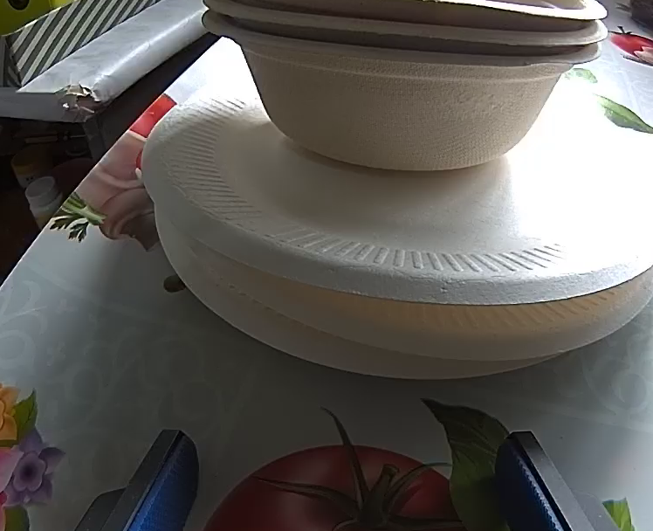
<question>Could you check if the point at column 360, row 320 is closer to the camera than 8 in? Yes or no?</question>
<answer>Yes</answer>
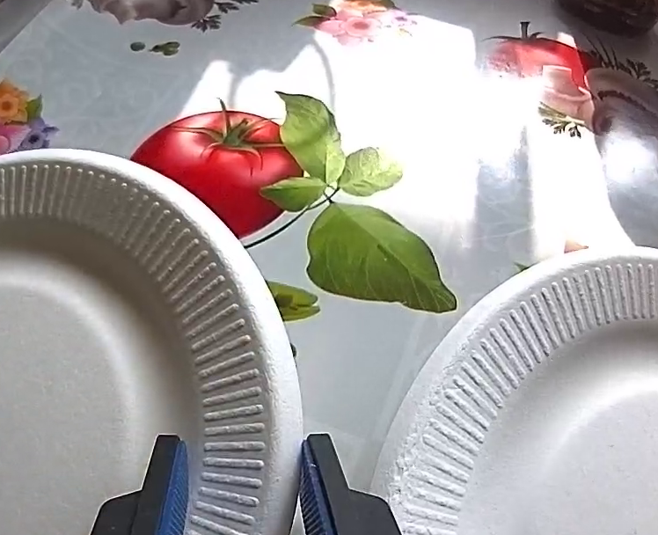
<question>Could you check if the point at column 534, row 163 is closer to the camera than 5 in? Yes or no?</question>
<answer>No</answer>
